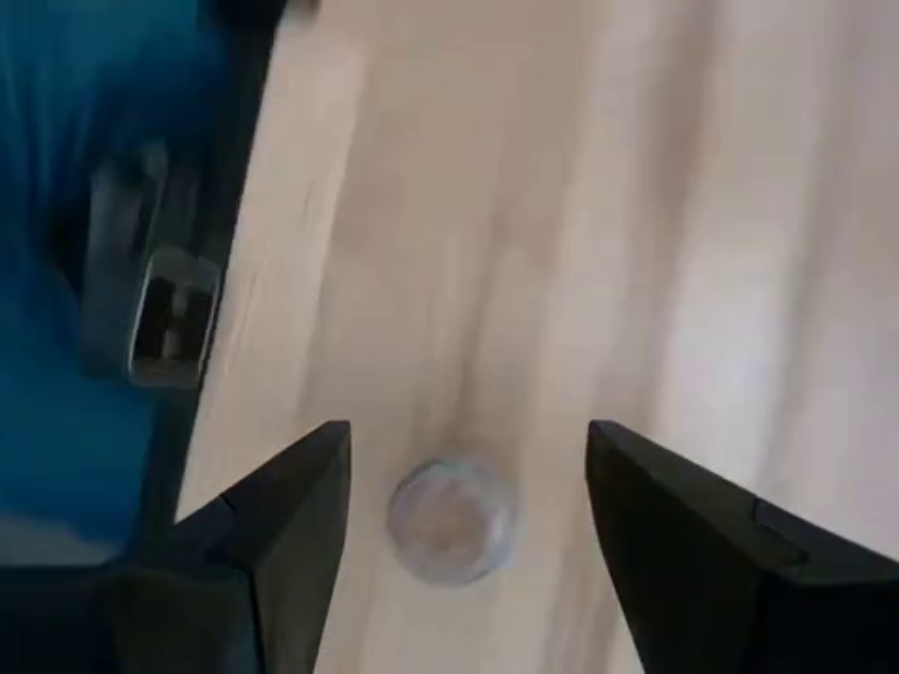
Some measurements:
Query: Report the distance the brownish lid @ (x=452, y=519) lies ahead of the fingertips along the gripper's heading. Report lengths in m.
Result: 0.054 m
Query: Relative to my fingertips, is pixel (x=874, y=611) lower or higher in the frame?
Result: lower
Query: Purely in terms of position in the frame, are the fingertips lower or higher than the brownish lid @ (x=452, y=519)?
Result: higher
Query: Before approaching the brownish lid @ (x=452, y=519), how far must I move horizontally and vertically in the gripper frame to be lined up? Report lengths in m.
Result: right by 0.002 m and down by 0.058 m
